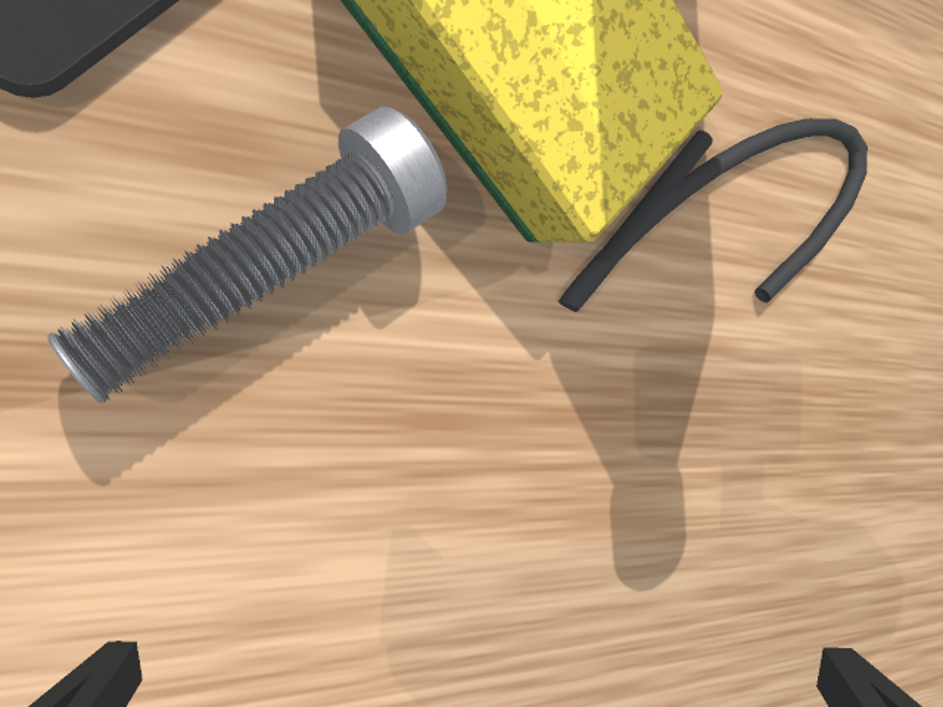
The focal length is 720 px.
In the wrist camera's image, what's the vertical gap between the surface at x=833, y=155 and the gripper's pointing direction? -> up: 6.9 centimetres
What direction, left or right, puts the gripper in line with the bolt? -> left
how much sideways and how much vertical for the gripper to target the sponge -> right: 1.8 centimetres and up: 8.7 centimetres
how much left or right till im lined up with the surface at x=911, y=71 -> right: 18.4 centimetres
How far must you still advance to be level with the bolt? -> 7.9 centimetres
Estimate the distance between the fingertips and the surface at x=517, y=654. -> 15.2 centimetres
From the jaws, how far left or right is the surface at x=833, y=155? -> right: 14.3 centimetres
